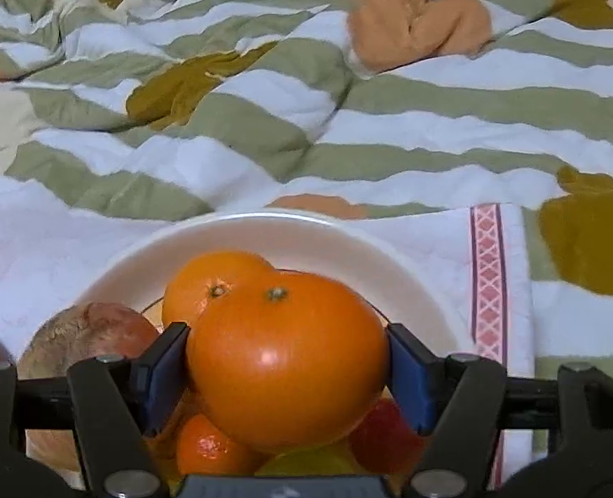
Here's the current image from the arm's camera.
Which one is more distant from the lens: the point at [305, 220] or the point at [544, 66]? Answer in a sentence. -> The point at [544, 66] is further.
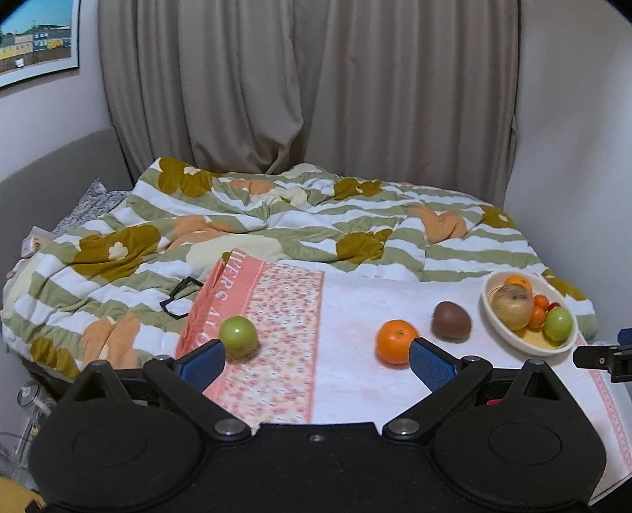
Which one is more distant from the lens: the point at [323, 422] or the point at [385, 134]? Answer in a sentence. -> The point at [385, 134] is further.
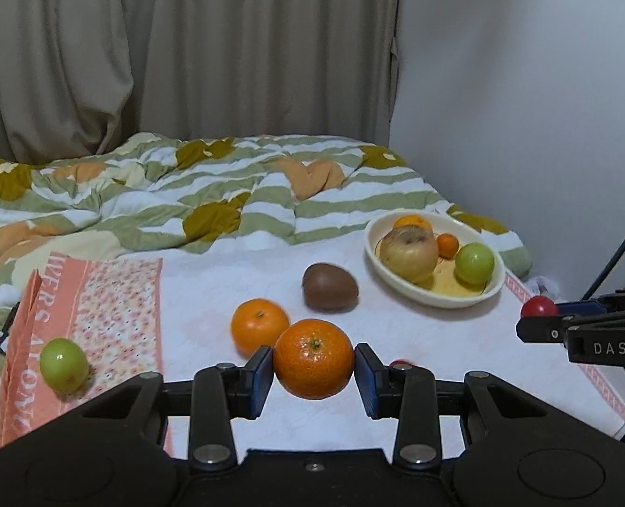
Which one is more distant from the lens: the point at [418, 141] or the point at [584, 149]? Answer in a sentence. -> The point at [418, 141] is further.
